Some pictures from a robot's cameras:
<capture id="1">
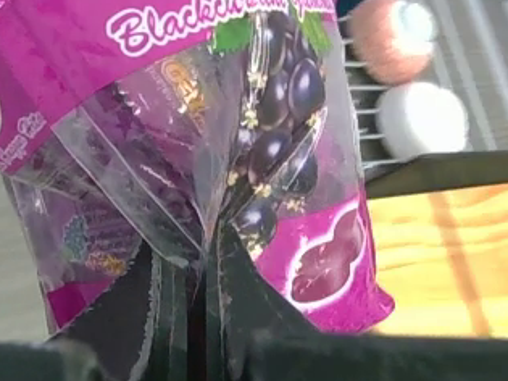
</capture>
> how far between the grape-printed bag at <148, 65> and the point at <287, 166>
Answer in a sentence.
From the grape-printed bag at <148, 65> to the point at <287, 166> it is 1.7 inches.
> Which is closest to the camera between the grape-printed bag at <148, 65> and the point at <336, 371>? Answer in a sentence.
Between the grape-printed bag at <148, 65> and the point at <336, 371>, the one closer to the camera is the point at <336, 371>.
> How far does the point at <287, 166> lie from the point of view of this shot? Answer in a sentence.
The camera is separated from the point at <287, 166> by 6.0 inches.
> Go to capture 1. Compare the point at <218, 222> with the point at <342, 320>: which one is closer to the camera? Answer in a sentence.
Of the point at <218, 222> and the point at <342, 320>, nearest the camera position is the point at <218, 222>.
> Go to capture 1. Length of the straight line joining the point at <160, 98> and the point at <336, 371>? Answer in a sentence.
In the real scene, the point at <160, 98> and the point at <336, 371> are separated by 3.8 inches, point to point.
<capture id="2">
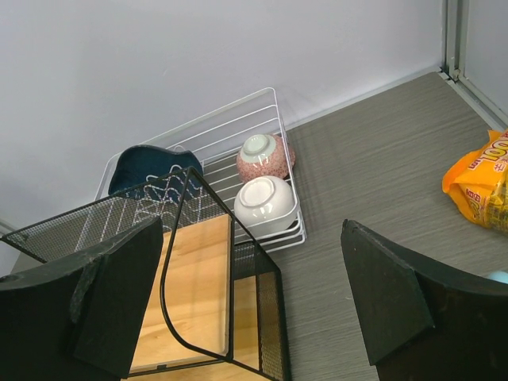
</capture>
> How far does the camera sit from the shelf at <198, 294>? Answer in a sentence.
The range from the camera to the shelf at <198, 294> is 12.2 inches.
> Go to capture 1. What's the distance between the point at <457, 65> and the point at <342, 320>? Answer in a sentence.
From the point at <457, 65> to the point at <342, 320> it is 31.3 inches.
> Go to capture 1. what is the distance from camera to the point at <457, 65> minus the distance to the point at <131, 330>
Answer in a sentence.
The range offset of the point at <457, 65> beyond the point at <131, 330> is 32.3 inches.
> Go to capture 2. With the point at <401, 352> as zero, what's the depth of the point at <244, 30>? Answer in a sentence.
Depth-wise, the point at <244, 30> exceeds the point at <401, 352> by 18.3 inches.
